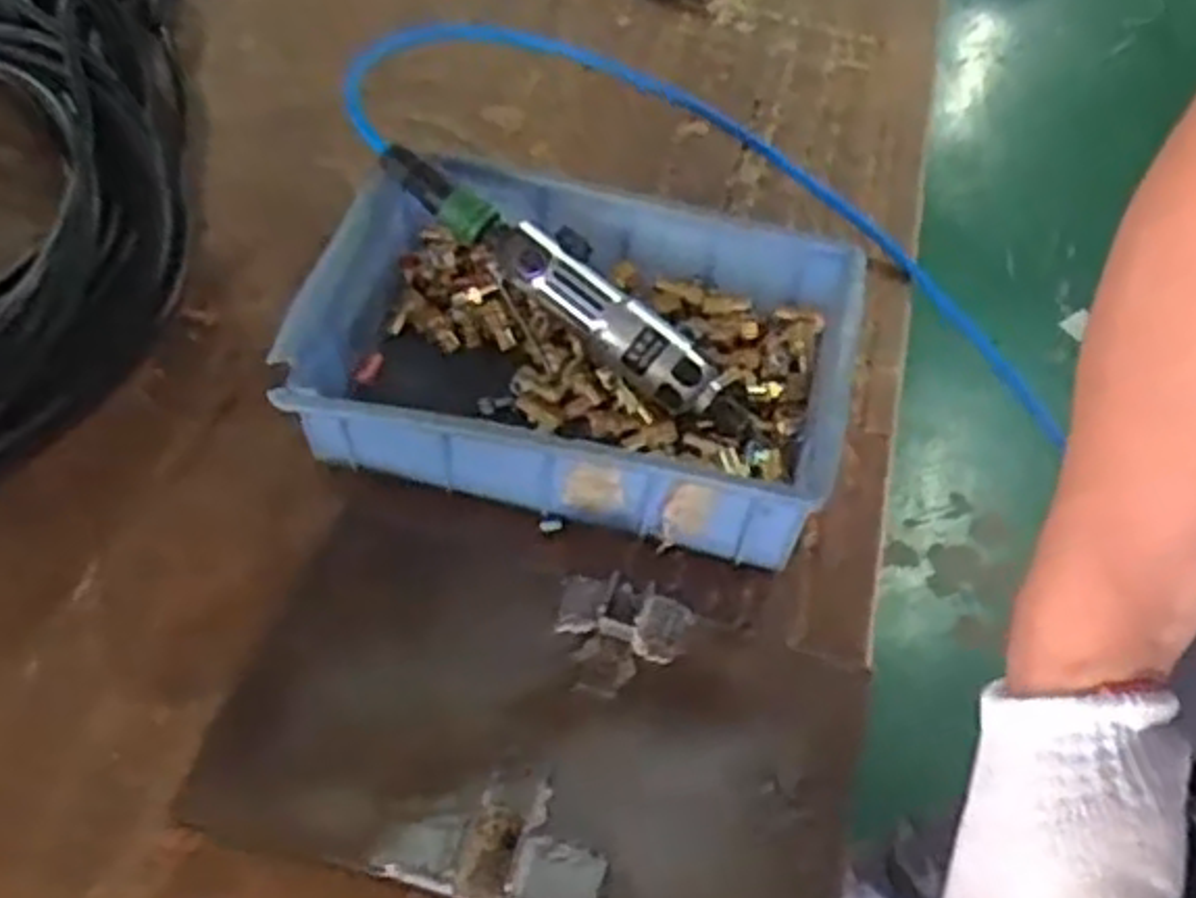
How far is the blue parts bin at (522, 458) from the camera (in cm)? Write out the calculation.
Opposite edges: (293, 298), (846, 432)
Actual size ≈ 32.9 cm
Apparent size = √((846 − 293)² + (432 − 298)²) = 569 px
Focal length ≈ 1170 px
Distance = focal length × actual size / apparent size = 1170 × 32.9 / 569 = 67.7 cm
